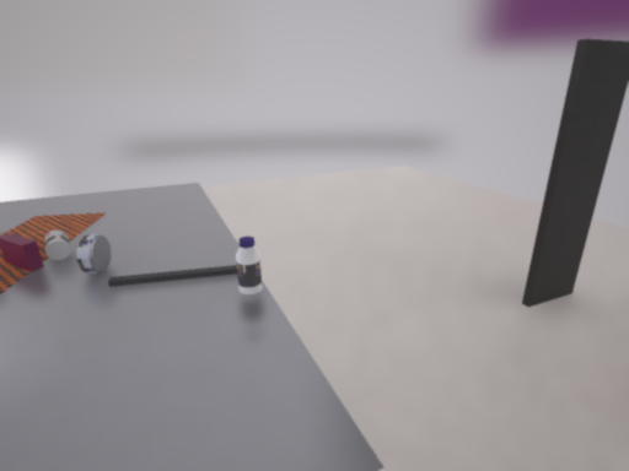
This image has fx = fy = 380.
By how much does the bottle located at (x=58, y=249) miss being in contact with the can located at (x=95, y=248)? 9.0 cm
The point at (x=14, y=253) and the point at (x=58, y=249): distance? 8.3 cm
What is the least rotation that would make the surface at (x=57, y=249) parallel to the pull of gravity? 1°
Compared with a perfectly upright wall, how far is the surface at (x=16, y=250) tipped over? 1°
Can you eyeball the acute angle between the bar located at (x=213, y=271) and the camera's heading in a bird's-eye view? 78°
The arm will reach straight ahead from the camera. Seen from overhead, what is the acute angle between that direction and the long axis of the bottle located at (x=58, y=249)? 34°
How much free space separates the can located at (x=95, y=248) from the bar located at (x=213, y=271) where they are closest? 4.5 cm
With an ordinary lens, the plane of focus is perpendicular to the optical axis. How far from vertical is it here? 21°
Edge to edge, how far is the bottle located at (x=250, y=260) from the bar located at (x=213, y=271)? 5.1 cm
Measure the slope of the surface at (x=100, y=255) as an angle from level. 90°
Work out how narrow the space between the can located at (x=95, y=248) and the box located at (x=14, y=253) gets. 11.7 cm
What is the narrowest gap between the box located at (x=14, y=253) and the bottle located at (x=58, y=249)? 2.0 cm
